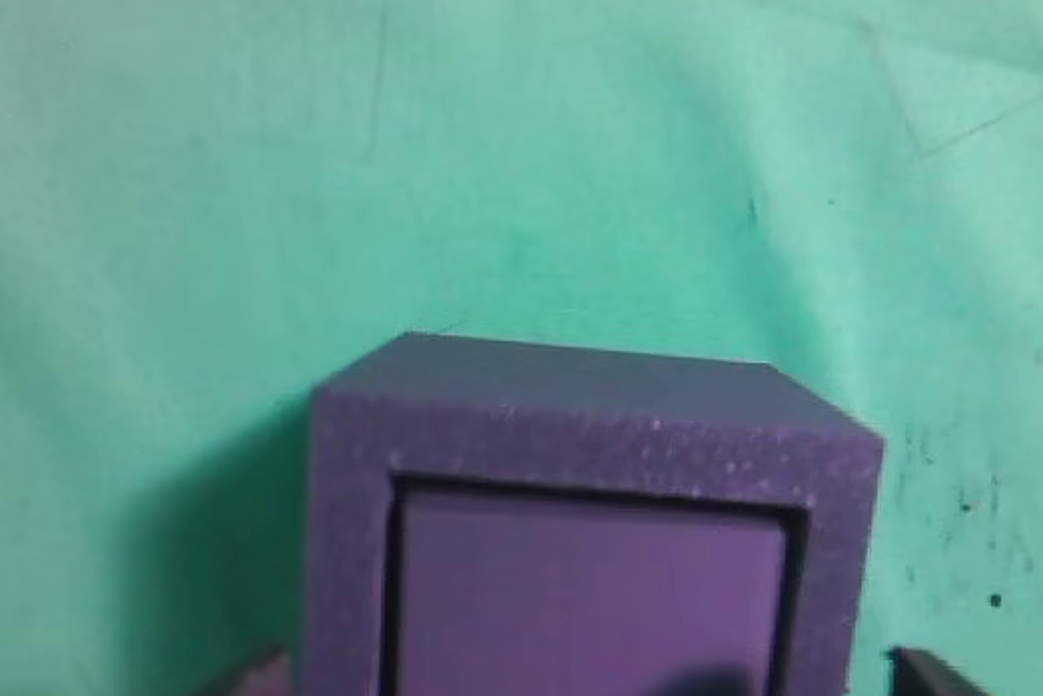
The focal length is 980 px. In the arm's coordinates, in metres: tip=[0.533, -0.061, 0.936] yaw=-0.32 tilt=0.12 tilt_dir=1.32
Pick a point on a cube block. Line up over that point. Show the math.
Cube block: at (565, 589)
Spot straight below the gripper: (579, 560)
Offset right in the image: about -0.002 m
Offset up in the image: about -0.004 m
Image right, in the arm's axes = (cos(yaw), sin(yaw)) = (cos(-0.32), sin(-0.32)) = (0.949, -0.315)
Image up, in the arm's axes = (-sin(yaw), cos(yaw)) = (0.315, 0.949)
Move = offset right * image right + offset up * image up = -0.002 * (0.949, -0.315) + (-0.004) * (0.315, 0.949) = (-0.003, -0.003) m
Target = tip + move = (0.533, -0.061) + (-0.003, -0.003) = (0.530, -0.064) m
Length of the move = sqrt((-0.003)^2 + (-0.003)^2) = 0.004 m
Lined up before moving (within 0.02 m)? 0.004 < 0.02, so yes
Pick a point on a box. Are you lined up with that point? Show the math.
Box: at (587, 669)
Spot straight below the gripper: (579, 560)
Offset right in the image: about 0.001 m
Offset up in the image: about -0.016 m
Image right, in the arm's axes = (cos(yaw), sin(yaw)) = (cos(-0.32), sin(-0.32)) = (0.949, -0.315)
Image up, in the arm's axes = (-sin(yaw), cos(yaw)) = (0.315, 0.949)
Move = offset right * image right + offset up * image up = 0.001 * (0.949, -0.315) + (-0.016) * (0.315, 0.949) = (-0.004, -0.015) m
Target = tip + move = (0.533, -0.061) + (-0.004, -0.015) = (0.529, -0.076) m
Length of the move = sqrt((-0.004)^2 + (-0.015)^2) = 0.016 m
Lined up (within 0.02 m)? 0.016 < 0.02, so yes
